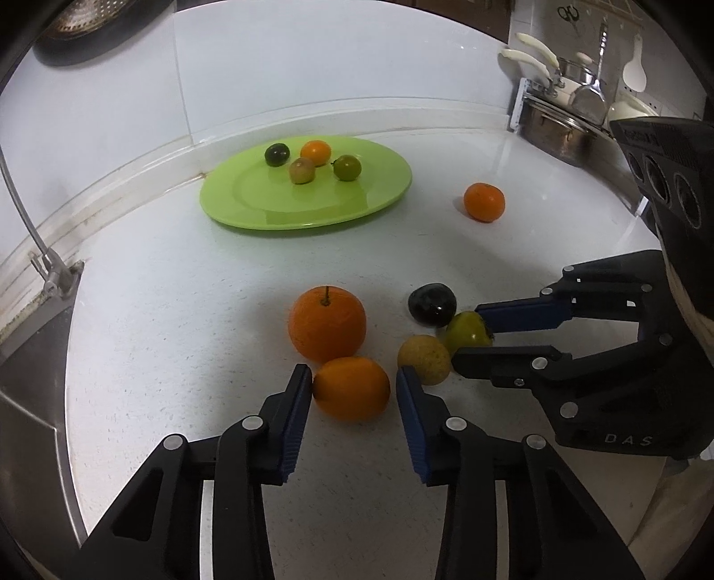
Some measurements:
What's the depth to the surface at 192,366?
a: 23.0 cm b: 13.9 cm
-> b
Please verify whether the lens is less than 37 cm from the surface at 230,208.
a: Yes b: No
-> a
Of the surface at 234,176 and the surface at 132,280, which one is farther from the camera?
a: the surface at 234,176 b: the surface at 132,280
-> a
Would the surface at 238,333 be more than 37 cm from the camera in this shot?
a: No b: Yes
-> a
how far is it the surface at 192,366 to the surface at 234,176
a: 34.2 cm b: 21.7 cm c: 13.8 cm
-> b
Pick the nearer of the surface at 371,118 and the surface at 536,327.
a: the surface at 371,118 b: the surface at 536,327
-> b
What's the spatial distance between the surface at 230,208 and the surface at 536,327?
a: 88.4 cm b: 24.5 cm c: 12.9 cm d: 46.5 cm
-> b
